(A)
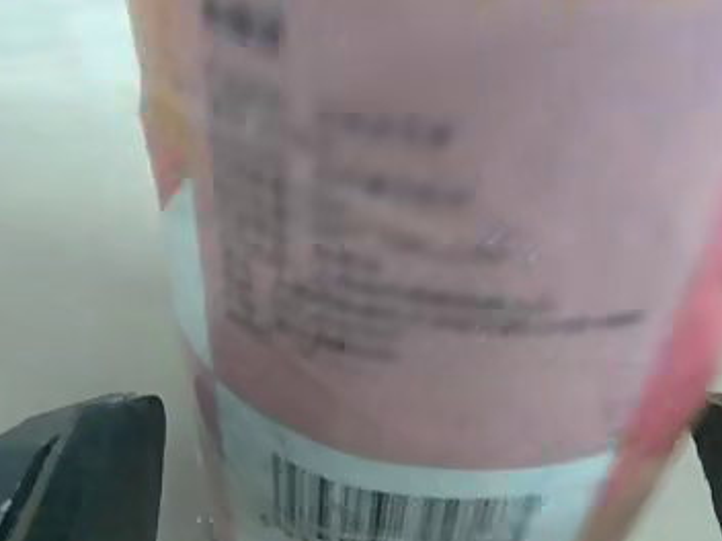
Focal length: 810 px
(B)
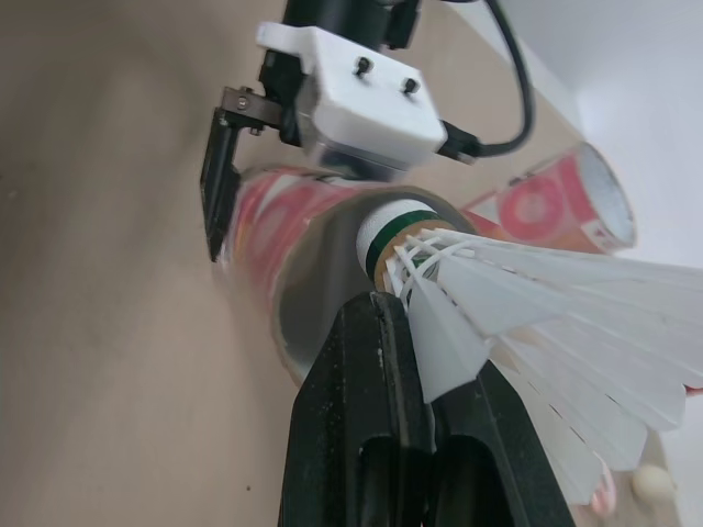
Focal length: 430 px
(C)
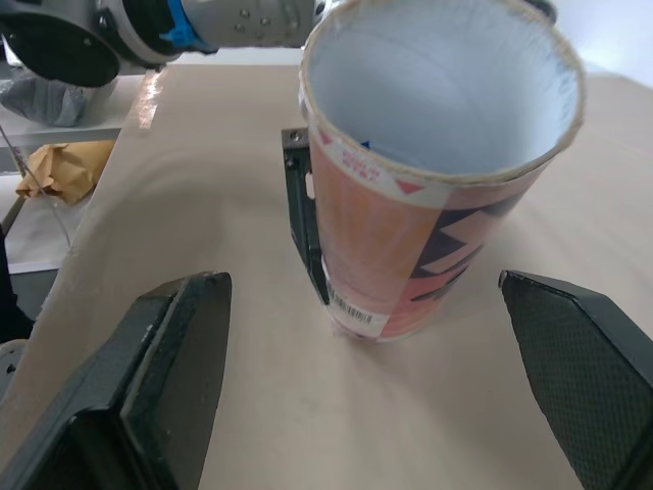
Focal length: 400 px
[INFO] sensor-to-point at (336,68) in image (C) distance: 122 mm.
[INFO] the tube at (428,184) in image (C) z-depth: 93 mm.
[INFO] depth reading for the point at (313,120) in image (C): 100 mm.
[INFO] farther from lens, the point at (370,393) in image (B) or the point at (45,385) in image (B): The point at (45,385) in image (B).
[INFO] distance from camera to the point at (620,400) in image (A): 67 mm.
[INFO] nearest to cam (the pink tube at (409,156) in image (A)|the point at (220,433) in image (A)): The pink tube at (409,156) in image (A).
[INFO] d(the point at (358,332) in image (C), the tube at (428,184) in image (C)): 117 mm.
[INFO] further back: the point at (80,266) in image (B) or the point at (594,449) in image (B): The point at (80,266) in image (B).
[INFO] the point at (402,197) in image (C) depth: 100 mm.
